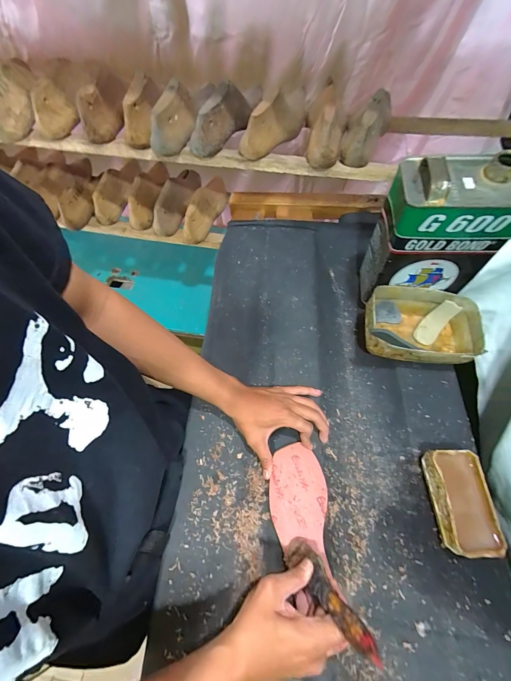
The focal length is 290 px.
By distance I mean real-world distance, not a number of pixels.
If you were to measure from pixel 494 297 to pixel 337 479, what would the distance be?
51.5 cm

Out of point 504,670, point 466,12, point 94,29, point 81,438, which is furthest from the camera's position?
point 466,12

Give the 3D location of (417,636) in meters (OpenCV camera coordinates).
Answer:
(0.204, 0.373, 0.365)

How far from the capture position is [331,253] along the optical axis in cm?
67.7

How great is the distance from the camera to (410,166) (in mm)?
413

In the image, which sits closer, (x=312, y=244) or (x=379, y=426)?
(x=379, y=426)

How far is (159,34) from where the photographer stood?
0.614 m

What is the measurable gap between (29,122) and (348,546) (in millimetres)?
906

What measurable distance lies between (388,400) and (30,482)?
49.5 cm

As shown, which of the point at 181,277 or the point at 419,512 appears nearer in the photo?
the point at 419,512

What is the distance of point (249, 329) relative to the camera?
1.873 feet

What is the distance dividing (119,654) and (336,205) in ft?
2.912

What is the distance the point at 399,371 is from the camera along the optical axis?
51.9 centimetres

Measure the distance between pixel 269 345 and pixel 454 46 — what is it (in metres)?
0.897

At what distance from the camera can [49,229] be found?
29.4cm

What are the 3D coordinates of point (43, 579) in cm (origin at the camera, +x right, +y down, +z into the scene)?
(-16.0, 18.0, 21.9)

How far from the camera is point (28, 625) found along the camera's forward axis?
0.647ft

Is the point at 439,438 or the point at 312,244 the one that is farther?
the point at 312,244

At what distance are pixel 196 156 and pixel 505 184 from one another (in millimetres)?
477

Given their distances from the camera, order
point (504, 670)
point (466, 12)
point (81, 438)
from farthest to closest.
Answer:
point (466, 12)
point (504, 670)
point (81, 438)

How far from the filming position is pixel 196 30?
0.621 metres

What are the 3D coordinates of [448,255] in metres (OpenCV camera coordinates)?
(0.296, -0.130, 0.444)

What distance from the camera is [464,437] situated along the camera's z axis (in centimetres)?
45.7
